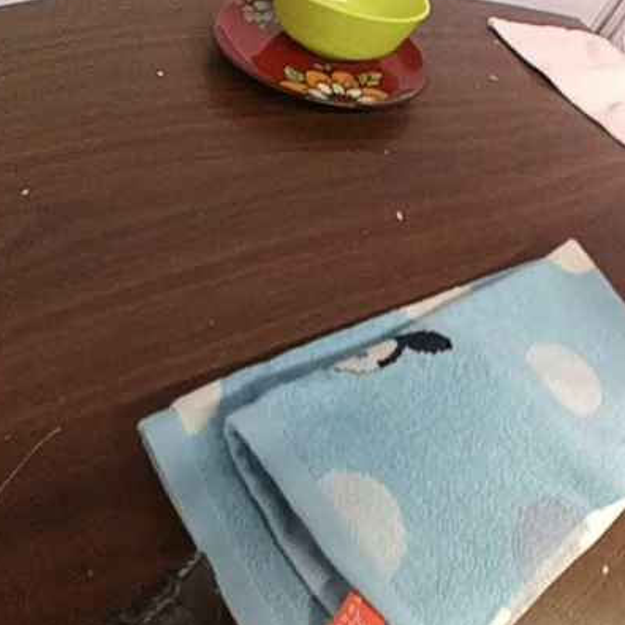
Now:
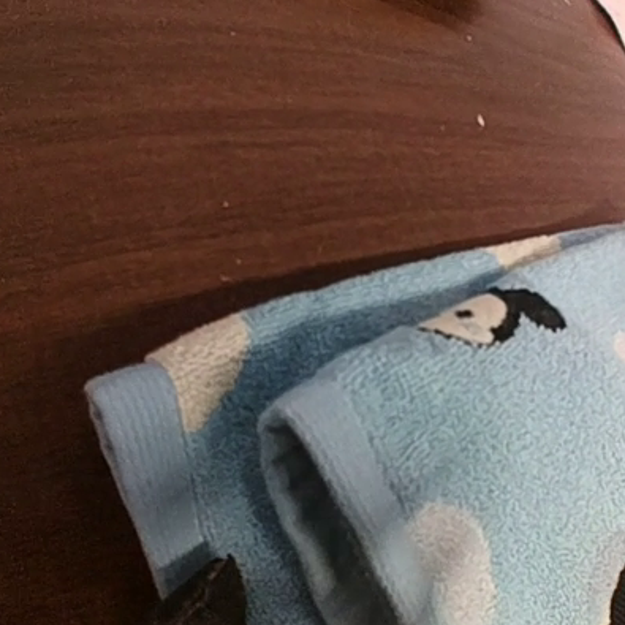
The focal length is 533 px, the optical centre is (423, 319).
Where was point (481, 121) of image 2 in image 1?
[400, 215]
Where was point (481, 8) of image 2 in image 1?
[398, 121]
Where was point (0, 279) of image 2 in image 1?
[89, 385]
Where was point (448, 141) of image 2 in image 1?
[370, 240]
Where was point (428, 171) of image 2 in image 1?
[353, 267]
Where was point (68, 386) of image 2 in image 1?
[133, 435]
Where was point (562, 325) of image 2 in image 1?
[446, 348]
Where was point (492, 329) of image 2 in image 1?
[379, 361]
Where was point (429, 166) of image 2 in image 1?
[354, 263]
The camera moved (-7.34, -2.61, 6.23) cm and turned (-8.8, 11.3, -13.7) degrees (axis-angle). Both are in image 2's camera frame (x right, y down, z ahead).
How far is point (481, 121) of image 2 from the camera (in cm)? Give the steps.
In image 1: (400, 215)
Lens distortion: too large to triangulate
Depth ≈ 21.1 cm
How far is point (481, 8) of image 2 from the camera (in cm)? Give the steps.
In image 1: (398, 121)
Lens distortion: too large to triangulate
Depth ≈ 24.9 cm
